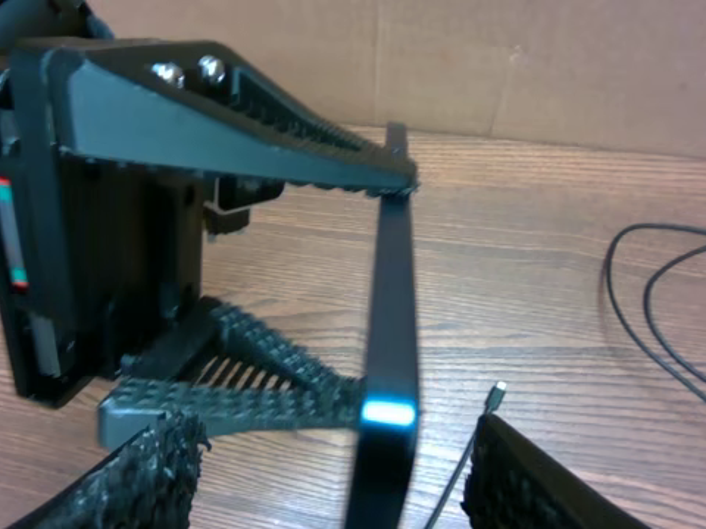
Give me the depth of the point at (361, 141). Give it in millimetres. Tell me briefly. The camera is 126 mm from the point at (361, 141).
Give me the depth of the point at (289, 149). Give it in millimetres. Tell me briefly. The camera is 106 mm from the point at (289, 149).
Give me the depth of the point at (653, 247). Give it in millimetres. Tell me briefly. The camera is 519 mm from the point at (653, 247).
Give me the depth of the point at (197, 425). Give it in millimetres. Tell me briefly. The camera is 92 mm from the point at (197, 425).
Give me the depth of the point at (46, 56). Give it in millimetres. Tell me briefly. The camera is 92 mm from the point at (46, 56).
